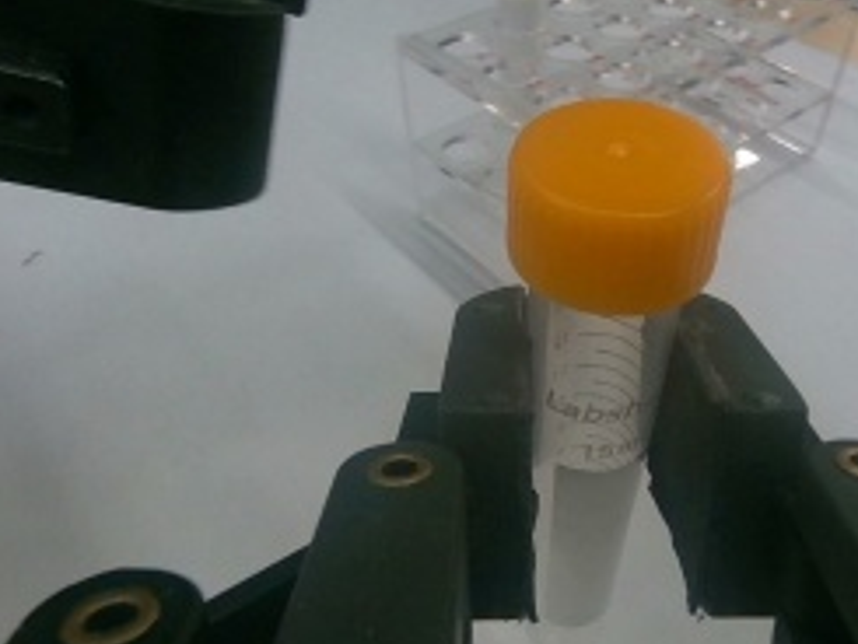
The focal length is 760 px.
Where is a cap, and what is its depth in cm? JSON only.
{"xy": [621, 166], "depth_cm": 7.0}
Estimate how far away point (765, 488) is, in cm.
7.9
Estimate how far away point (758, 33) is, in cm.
25.6
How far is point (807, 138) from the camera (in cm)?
33.6
